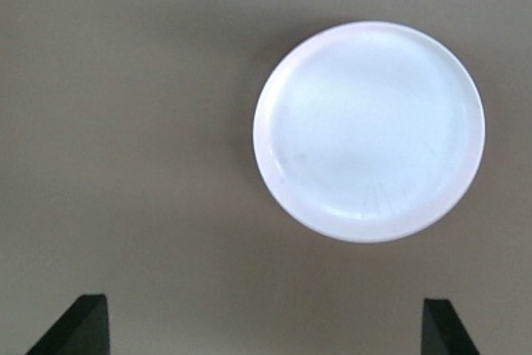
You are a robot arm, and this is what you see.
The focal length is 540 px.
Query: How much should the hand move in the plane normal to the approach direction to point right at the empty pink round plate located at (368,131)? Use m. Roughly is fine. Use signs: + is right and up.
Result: [0.06, 0.01]
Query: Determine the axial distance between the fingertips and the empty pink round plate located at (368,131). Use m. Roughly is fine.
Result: 0.28
